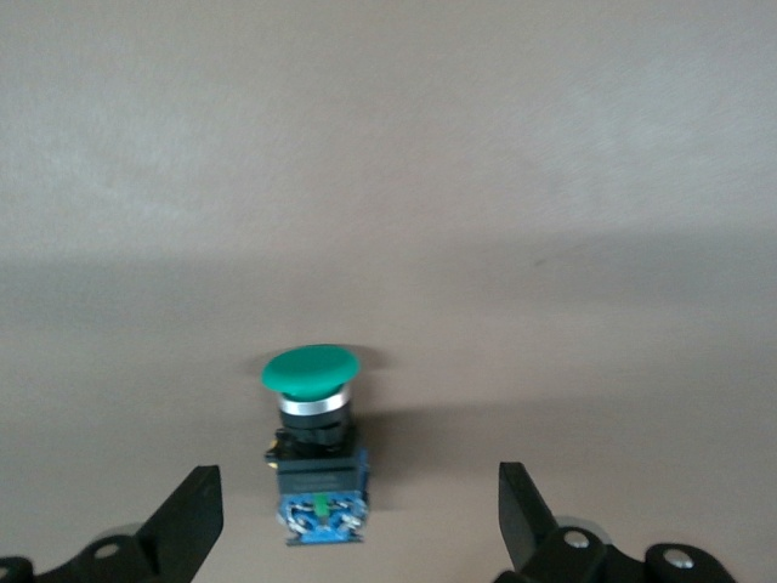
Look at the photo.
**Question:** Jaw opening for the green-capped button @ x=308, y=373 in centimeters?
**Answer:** 3.7

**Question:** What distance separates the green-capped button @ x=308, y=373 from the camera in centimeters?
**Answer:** 18.3

